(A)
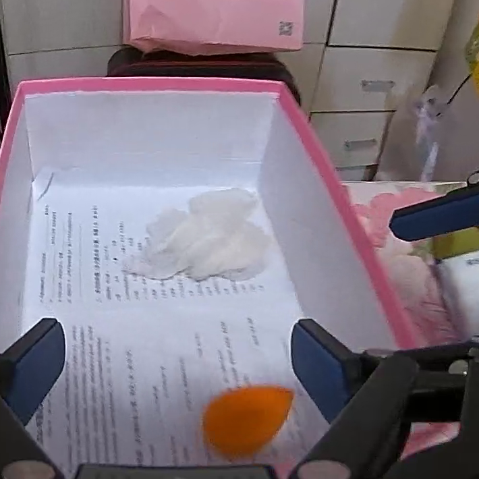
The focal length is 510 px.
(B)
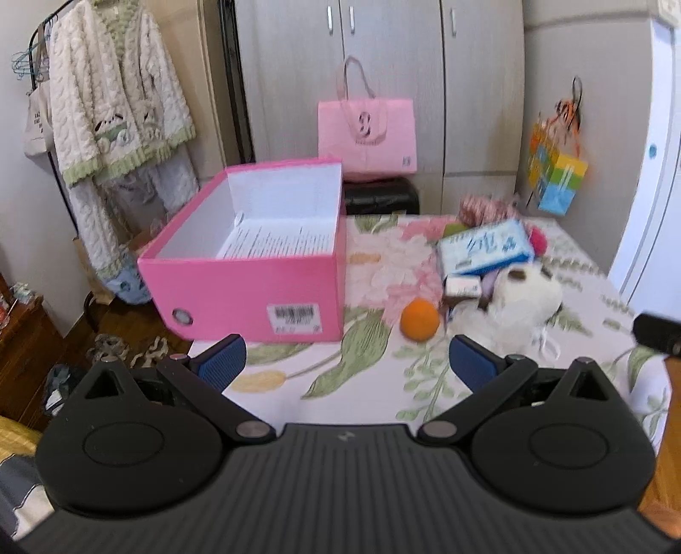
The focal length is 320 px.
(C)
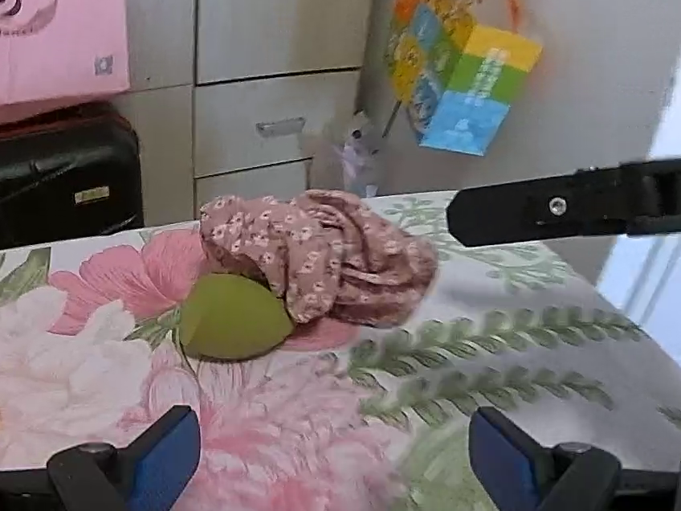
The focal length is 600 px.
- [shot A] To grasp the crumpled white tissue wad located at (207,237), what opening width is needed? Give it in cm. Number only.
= 9.9
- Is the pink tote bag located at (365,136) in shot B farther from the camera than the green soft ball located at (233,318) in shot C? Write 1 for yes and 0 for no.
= 1
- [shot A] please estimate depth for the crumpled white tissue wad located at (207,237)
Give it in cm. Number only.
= 39.4
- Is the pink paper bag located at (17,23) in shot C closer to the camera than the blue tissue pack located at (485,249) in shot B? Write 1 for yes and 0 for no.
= 0
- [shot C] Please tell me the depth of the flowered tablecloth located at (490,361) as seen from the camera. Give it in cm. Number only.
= 30.2
